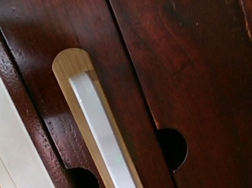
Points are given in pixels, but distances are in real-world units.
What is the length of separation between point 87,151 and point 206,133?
103 millimetres

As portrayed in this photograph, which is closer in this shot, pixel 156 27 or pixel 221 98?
pixel 156 27

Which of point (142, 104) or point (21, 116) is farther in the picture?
point (142, 104)

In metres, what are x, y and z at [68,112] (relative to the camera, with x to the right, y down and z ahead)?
(-0.045, 0.015, 0.228)

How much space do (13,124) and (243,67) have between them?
0.626ft

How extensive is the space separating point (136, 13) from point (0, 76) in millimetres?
111

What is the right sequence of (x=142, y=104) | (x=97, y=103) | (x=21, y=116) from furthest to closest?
(x=142, y=104) > (x=21, y=116) > (x=97, y=103)

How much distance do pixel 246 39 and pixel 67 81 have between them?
5.80 inches

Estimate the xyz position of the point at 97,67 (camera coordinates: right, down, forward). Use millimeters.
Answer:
(-22, -20, 226)

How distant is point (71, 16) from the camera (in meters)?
0.215

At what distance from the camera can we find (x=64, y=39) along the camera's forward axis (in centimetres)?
21.6

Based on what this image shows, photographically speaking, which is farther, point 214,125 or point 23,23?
point 214,125

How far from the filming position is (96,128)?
20.1 centimetres

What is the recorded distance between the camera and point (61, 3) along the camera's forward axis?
21.1 centimetres

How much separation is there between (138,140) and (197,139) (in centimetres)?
5.2

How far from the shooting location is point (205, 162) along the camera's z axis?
0.264m

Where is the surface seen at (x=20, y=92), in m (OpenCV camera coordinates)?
(-0.080, -0.001, 0.215)

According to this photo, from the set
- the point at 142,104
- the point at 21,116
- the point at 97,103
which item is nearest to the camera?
the point at 97,103

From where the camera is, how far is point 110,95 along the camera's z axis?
23.3 centimetres

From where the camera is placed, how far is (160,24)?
23.1 centimetres

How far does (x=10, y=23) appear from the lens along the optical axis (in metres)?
0.205

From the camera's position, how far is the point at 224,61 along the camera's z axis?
25.0 centimetres

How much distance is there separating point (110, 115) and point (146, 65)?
51 mm
